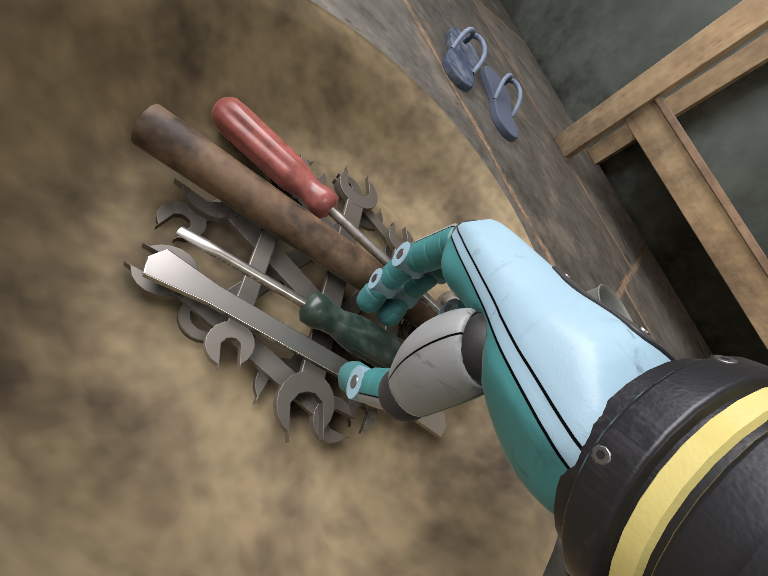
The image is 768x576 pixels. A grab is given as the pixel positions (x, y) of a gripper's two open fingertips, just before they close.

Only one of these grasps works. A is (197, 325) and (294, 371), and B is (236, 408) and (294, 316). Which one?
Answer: B

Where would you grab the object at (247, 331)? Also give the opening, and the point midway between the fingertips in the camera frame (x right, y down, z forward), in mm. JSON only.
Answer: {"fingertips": [[218, 399], [273, 309]], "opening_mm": 58, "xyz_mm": [-75, 34, 180]}

